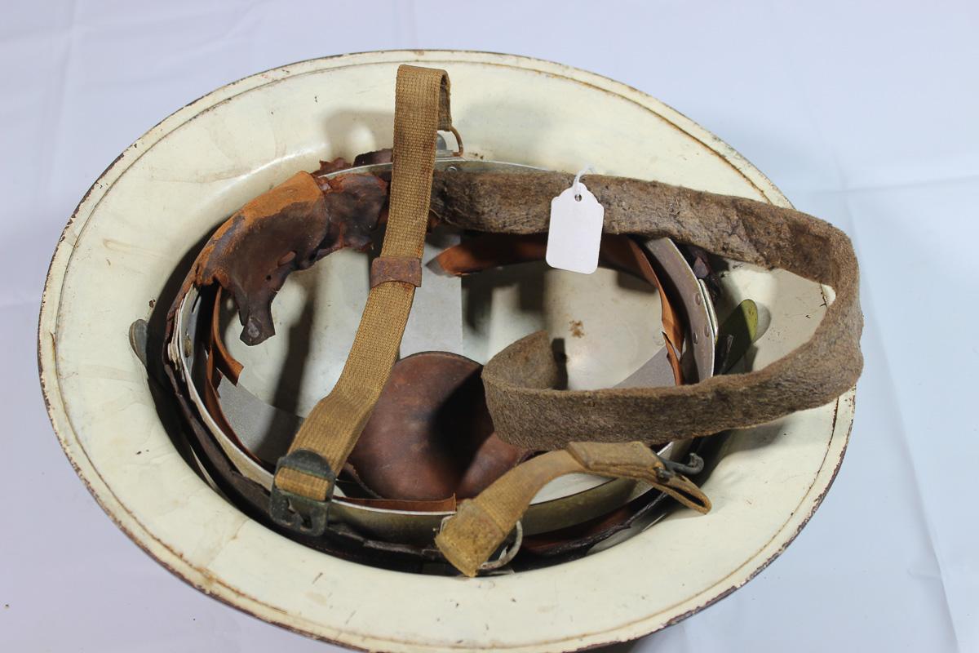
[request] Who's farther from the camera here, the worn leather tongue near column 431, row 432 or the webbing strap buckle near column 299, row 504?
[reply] The worn leather tongue.
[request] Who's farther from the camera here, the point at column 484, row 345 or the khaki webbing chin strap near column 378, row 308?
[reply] The point at column 484, row 345.
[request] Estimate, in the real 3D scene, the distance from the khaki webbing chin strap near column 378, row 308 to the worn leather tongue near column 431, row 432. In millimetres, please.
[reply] Close to 81 mm.
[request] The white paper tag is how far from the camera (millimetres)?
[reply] The white paper tag sits about 602 mm away.
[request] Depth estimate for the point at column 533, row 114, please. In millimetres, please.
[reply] 651 mm.
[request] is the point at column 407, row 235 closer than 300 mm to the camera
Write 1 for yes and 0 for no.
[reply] 0
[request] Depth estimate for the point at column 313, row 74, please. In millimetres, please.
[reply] 647 mm.
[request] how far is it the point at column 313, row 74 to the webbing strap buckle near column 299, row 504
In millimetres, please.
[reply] About 203 mm, straight-line.
